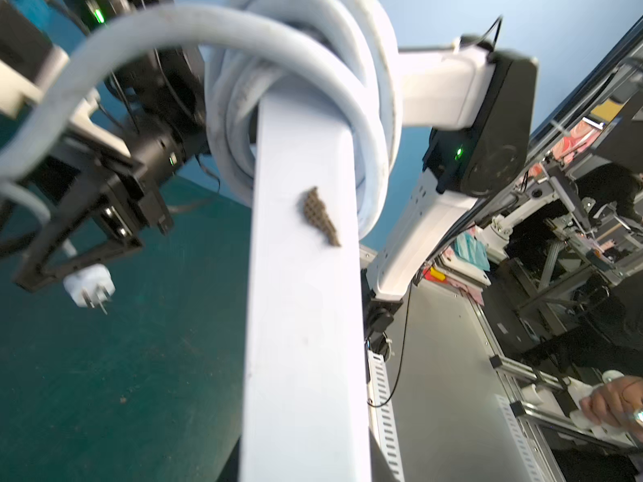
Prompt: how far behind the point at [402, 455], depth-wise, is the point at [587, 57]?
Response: 13.2 cm

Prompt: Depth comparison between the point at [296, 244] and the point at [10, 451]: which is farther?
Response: The point at [10, 451]

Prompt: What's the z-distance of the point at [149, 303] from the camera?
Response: 38.5 cm

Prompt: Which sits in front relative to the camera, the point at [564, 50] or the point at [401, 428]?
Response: The point at [401, 428]

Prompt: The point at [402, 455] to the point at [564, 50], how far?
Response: 74.6 cm

